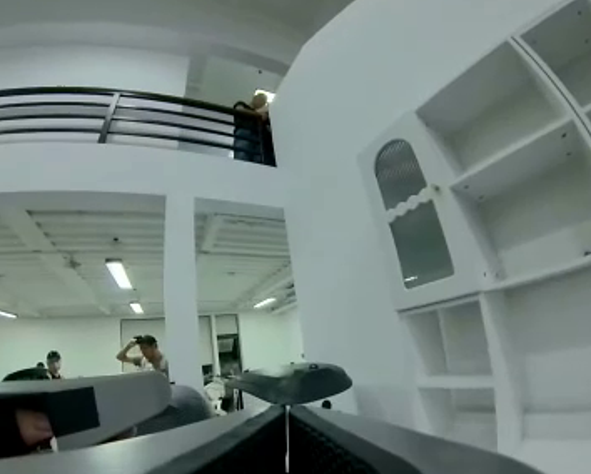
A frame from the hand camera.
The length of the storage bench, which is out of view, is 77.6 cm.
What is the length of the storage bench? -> 77.6 cm
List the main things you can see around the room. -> White shelving unit, black railing, people, ceiling lights, white pillar
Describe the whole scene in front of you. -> You are looking up into a white-walled indoor space with an upper level edged by a dark railing, where someone is standing. Below it, a few people are in a lit room beyond a white pillar. On the right is a white shelving unit with open compartments and a small door with an arched, ribbed panel.
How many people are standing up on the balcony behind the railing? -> One person
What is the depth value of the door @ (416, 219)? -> The door @ (416, 219) sits about 0.77 m away.
